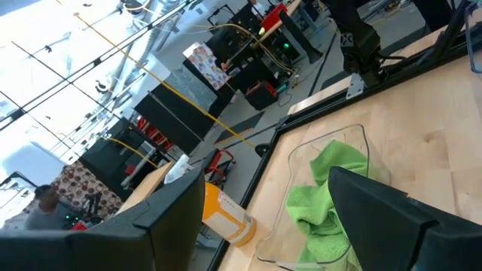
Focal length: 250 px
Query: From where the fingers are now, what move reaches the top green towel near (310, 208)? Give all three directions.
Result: Roughly 0.103 m right, 0.198 m down and 0.252 m forward.
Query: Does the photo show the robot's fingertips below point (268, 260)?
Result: No.
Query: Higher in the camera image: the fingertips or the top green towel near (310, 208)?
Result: The fingertips are higher in the camera image.
